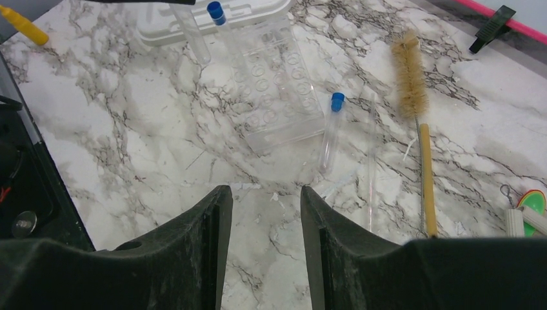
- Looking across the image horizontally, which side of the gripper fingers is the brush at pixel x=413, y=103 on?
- right
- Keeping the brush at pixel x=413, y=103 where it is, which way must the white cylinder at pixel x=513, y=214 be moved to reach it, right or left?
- left
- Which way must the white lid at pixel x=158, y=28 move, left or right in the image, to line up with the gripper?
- right
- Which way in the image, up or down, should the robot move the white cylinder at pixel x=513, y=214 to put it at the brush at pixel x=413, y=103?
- up
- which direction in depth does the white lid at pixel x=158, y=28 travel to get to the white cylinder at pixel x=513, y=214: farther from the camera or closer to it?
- closer
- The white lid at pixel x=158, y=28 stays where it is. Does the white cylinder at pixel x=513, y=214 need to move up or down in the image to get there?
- up
